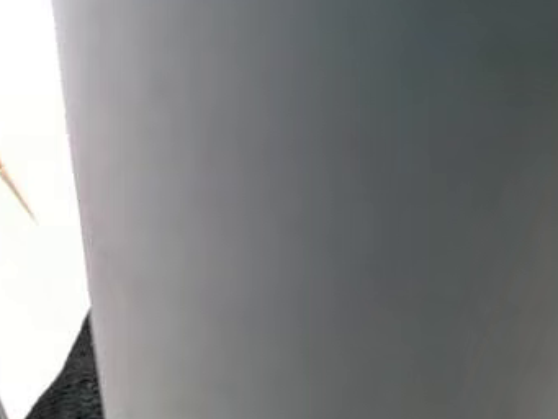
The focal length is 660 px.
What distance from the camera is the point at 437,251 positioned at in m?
0.043

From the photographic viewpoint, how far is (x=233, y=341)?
4.8 cm

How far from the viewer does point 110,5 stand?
4.5 cm

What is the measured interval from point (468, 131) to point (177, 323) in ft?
0.083

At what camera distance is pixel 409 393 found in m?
0.048

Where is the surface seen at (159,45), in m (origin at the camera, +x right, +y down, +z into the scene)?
(-0.008, -0.011, 0.043)

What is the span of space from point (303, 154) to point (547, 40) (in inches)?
0.59

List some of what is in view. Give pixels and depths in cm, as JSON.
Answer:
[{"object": "leg", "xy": [369, 252], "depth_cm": 4.3}]

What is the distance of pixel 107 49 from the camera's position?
46 mm

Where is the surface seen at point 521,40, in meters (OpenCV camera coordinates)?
(0.013, -0.009, 0.038)

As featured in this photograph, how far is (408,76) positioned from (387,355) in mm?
19

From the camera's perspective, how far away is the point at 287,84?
1.59 inches

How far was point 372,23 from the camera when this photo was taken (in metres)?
0.038

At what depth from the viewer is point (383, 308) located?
0.147 ft
